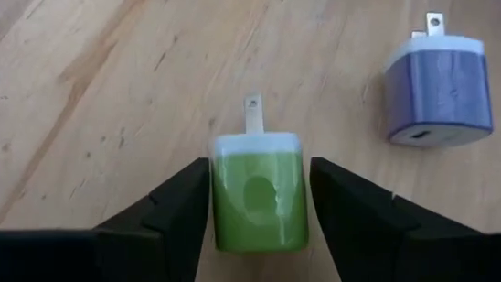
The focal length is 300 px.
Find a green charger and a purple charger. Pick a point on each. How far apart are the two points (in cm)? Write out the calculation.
Green charger: at (259, 199), depth ≈ 8.7 cm
Purple charger: at (439, 90), depth ≈ 9.9 cm
Offset across the image ≈ 7.0 cm
Depth offset = 9.9 − 8.7 = 1.2 cm
Total distance = √(offset across the image² + depth offset²) = √(7.0² + 1.2²) = 7.1 cm
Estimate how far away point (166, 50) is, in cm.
13.0
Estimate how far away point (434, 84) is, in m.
0.100
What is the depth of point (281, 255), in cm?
10.5
